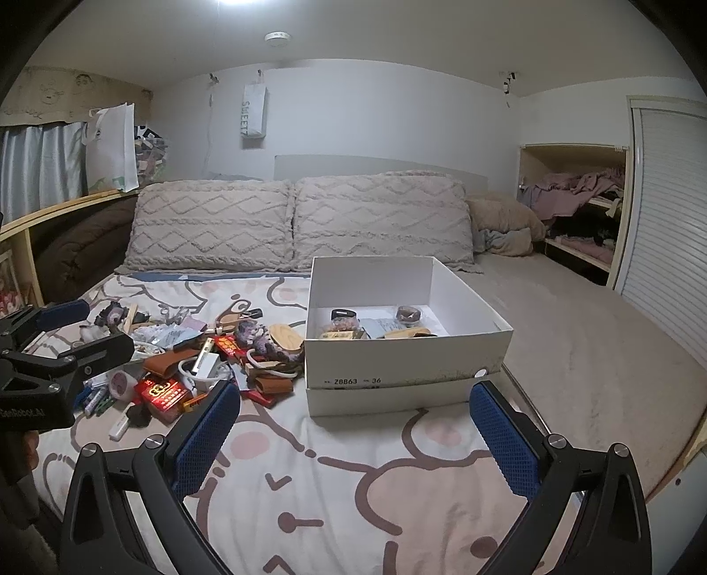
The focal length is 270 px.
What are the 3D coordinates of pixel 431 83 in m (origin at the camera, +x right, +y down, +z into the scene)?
(0.403, -1.171, 1.054)

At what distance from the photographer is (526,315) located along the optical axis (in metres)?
0.60

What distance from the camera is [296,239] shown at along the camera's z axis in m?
0.91

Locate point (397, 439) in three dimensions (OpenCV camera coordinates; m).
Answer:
(0.047, 0.154, 0.285)

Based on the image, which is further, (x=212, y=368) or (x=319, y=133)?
(x=319, y=133)

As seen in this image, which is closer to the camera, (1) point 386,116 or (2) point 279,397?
(2) point 279,397

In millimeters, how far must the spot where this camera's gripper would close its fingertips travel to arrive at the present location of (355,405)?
208

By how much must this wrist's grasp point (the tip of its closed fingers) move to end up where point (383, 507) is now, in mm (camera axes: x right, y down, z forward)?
(25, 150, 71)

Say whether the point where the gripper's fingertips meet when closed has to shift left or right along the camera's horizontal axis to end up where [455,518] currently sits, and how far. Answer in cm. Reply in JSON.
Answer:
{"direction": "right", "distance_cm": 9.1}

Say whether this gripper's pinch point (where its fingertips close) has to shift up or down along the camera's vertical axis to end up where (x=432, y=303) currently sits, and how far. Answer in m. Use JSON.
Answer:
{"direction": "up", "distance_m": 0.040}

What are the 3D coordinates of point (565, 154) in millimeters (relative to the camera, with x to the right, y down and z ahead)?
(1112, -798, 961)

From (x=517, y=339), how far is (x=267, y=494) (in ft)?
1.73

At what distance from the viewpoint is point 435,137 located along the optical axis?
120.3cm

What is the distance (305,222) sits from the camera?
913mm

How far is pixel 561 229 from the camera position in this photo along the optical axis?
1103mm

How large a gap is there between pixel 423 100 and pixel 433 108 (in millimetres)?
66

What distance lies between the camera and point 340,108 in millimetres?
1108

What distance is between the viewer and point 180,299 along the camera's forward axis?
0.58 m

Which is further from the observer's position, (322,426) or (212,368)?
(212,368)

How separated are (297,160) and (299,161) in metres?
0.01

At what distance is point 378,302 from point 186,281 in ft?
1.68

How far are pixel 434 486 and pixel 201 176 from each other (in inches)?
62.57

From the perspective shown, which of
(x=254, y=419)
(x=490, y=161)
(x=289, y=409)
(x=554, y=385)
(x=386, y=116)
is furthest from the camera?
(x=490, y=161)

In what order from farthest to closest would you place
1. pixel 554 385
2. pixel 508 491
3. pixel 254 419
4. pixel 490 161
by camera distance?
pixel 490 161
pixel 554 385
pixel 254 419
pixel 508 491

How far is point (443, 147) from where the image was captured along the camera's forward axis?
1229 millimetres

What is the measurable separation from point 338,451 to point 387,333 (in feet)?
0.76

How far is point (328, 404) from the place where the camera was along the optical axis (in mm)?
314
